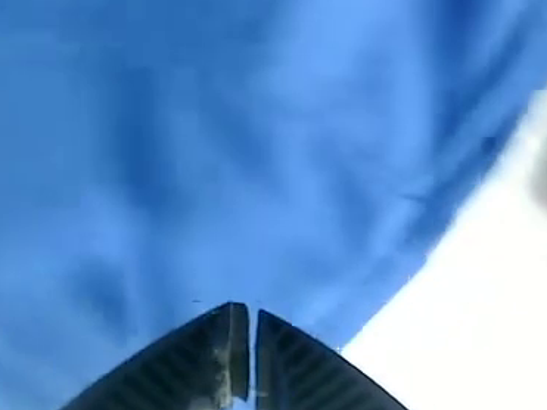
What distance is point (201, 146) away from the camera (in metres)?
0.156

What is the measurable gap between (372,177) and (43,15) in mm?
83

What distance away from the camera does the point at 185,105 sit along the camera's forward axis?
0.504 ft

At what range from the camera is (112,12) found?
14.9 cm

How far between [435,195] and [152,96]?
72 mm

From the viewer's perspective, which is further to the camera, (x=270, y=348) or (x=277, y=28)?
(x=277, y=28)

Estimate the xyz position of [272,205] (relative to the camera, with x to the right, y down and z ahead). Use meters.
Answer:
(0.000, 0.000, 0.160)

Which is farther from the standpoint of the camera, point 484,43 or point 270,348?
point 484,43

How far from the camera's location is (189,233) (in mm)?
159

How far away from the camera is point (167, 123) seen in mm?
154

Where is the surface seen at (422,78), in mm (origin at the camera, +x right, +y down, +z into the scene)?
(35, -30, 158)

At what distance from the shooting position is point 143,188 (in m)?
0.156

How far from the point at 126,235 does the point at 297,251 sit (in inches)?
1.62

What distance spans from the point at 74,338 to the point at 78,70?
0.209 feet

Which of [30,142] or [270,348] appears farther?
[30,142]

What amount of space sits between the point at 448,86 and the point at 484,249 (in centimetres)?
4.2

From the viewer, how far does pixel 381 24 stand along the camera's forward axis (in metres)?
0.154

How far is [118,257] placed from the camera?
0.159 metres

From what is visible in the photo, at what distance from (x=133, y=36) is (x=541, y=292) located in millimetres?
119

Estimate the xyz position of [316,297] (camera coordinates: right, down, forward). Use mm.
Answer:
(11, 23, 166)

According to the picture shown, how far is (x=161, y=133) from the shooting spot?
6.07 inches
